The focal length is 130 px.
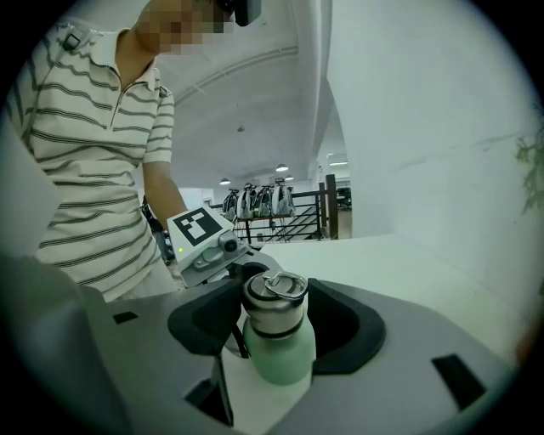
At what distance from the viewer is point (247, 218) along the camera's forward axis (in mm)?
1766

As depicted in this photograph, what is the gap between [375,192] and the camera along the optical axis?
60.7cm

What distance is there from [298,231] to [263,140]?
3.05 m

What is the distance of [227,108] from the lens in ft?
8.00

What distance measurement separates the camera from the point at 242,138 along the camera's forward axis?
139.97 inches

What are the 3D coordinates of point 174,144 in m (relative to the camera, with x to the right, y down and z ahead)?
(-2.958, -2.197, 3.015)

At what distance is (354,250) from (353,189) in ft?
2.53

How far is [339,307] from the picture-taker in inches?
2.27

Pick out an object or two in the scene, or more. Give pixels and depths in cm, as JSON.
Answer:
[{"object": "silver lid", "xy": [274, 305], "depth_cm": 7.6}]

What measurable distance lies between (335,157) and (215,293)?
545.5 centimetres

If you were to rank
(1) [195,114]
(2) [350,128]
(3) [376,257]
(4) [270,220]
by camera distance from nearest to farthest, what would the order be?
(3) [376,257]
(2) [350,128]
(4) [270,220]
(1) [195,114]

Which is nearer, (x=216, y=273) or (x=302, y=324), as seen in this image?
(x=302, y=324)

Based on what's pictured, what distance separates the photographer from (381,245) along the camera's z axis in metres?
0.37

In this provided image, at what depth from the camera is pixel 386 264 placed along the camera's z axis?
26.8 cm

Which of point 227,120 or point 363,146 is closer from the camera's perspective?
point 363,146

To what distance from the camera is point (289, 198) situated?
69.81 inches

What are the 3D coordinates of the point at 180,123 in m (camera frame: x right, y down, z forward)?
(-2.367, -2.399, 2.447)

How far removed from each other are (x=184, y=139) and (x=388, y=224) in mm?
4645
